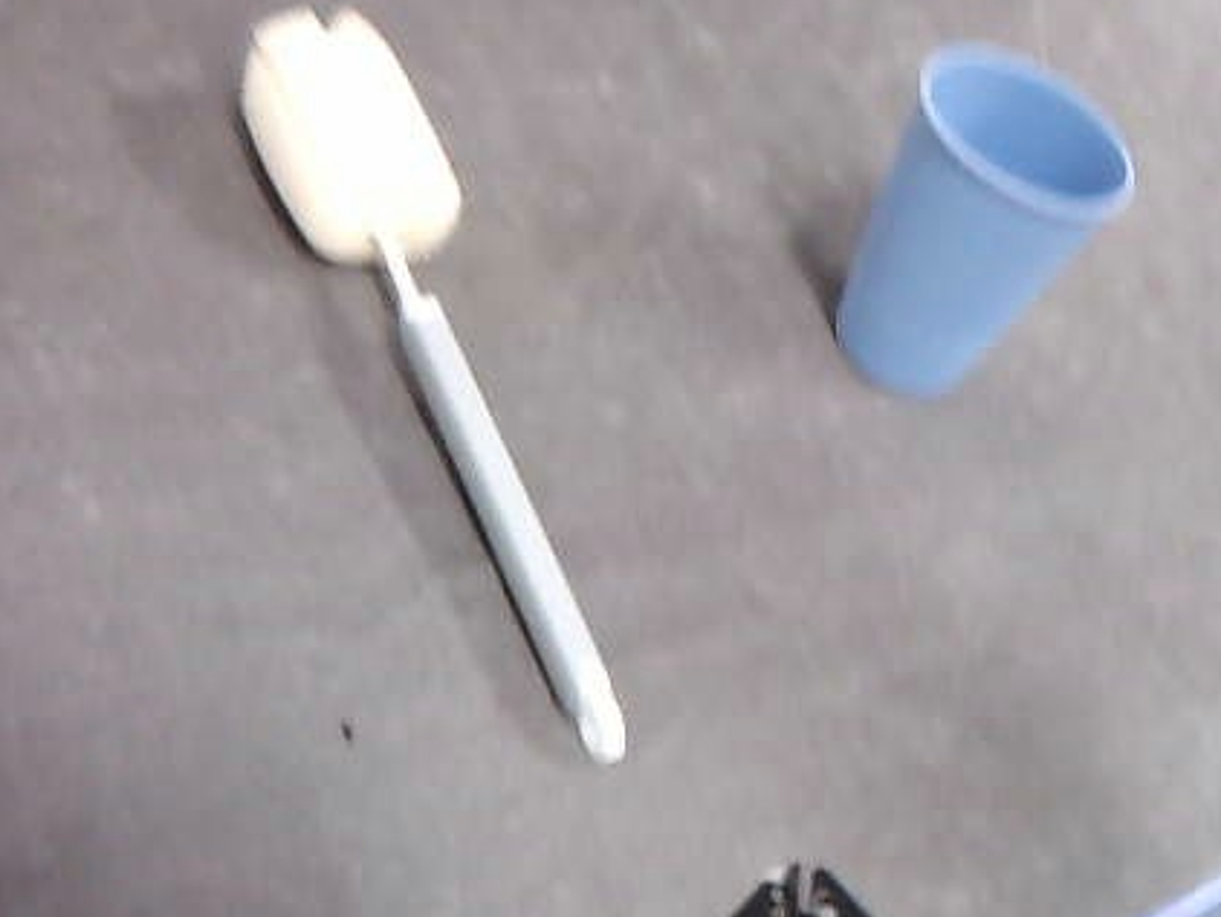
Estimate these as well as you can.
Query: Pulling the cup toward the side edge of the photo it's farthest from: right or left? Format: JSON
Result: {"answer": "left"}
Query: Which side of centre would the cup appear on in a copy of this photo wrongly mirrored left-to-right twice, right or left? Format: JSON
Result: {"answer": "right"}
